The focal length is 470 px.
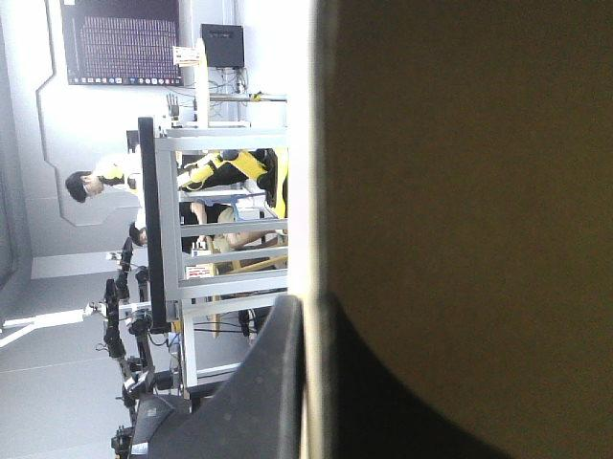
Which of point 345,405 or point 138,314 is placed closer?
point 345,405

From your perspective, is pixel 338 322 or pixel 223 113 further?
pixel 223 113

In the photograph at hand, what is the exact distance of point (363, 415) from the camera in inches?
2.68

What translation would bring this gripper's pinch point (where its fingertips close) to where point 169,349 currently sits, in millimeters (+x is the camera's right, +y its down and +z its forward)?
(-1046, 1095, 3608)

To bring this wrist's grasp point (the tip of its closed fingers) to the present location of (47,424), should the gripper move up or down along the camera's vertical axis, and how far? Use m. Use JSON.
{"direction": "down", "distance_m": 1.687}

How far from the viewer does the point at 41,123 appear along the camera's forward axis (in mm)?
5082

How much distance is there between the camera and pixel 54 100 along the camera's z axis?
16.660ft

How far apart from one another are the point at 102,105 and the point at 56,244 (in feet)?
5.39

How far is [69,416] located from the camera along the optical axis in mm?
3808

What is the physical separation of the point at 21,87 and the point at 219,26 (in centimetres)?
215.1

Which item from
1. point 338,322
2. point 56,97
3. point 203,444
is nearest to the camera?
point 203,444

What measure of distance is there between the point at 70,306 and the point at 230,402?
5.40m

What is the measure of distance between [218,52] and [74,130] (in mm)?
1793

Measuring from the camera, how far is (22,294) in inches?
199.85

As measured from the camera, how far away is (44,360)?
4297mm

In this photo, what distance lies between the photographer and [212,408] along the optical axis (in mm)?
72

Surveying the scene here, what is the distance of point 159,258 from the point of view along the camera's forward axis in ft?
9.02

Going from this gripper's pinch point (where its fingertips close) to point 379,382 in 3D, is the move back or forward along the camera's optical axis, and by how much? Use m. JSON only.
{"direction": "back", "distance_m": 0.043}

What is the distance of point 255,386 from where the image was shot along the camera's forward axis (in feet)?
0.26

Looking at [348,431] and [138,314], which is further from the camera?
[138,314]

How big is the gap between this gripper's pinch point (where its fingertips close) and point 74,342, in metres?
4.99

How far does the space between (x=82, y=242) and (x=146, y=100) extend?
1.77 m

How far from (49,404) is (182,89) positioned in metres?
3.43

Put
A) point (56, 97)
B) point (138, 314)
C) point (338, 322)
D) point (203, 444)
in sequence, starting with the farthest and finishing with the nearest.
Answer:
point (56, 97)
point (138, 314)
point (338, 322)
point (203, 444)

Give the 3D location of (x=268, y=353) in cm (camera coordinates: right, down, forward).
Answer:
(-0.6, 2.8, 8.8)

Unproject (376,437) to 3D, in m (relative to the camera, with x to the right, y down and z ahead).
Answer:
(0.010, 0.030, 0.062)

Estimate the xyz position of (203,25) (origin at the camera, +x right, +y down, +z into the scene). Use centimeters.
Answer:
(-108.6, -198.9, 522.9)
